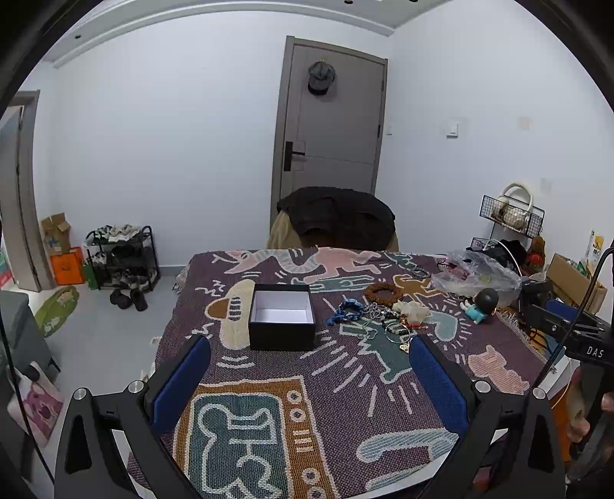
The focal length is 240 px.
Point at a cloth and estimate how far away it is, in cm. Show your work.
Location: (355, 219)
Opposite edges: (277, 209), (394, 224)
Apparent size = sqrt((394 - 277)**2 + (224 - 209)**2) = 118 px
Real size ~ 48.7 cm
Distance from the camera = focal length * real size / apparent size = 240 * 48.7 / 118 = 99.1 cm
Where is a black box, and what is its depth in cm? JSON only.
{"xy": [278, 329], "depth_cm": 34.5}
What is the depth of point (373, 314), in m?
0.474
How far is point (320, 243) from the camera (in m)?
0.925
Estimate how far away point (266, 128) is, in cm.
153.1
